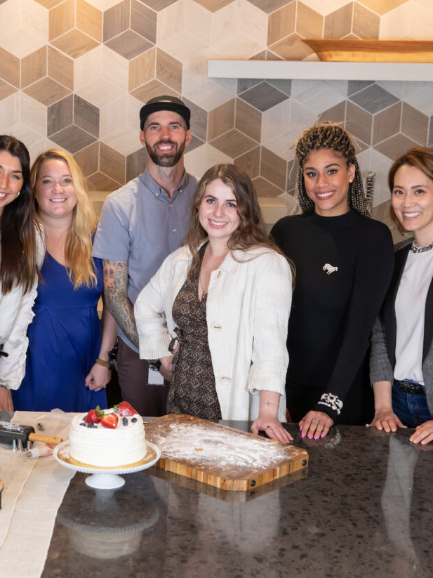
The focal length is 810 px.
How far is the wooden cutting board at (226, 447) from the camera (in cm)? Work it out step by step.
Edge pixels: (145, 423), (300, 469)
Physical size ≈ 34.3 cm
Size in pixels = √((300 − 145)² + (469 − 423)²) = 162 px
Distance = focal length × physical size / size in pixels = 810 × 34.3 / 162 = 171.5 cm
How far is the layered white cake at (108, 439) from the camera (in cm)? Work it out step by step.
Edge pixels: (68, 441), (146, 441)
Physical size ≈ 15.1 cm
Size in pixels = 146 − 68 = 78 px
Distance = focal length × physical size / size in pixels = 810 × 15.1 / 78 = 156.8 cm
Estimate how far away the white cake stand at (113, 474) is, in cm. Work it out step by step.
Edge pixels: (52, 455), (160, 456)
Physical size ≈ 21.3 cm
Size in pixels = √((160 − 52)² + (456 − 455)²) = 108 px
Distance = focal length × physical size / size in pixels = 810 × 21.3 / 108 = 159.8 cm
